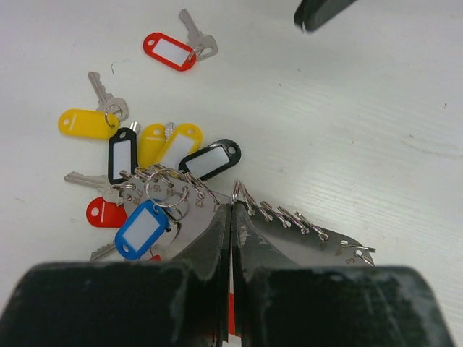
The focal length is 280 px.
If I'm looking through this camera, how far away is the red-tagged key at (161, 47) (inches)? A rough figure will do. About 9 in.
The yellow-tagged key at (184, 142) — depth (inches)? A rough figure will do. About 8 in.
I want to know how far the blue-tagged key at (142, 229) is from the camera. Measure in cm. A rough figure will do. About 17 cm.
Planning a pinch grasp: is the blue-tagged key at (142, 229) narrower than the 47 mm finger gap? Yes.
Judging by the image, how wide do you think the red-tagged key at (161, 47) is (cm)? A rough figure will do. About 2 cm.
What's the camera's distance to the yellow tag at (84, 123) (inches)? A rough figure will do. About 8 in.
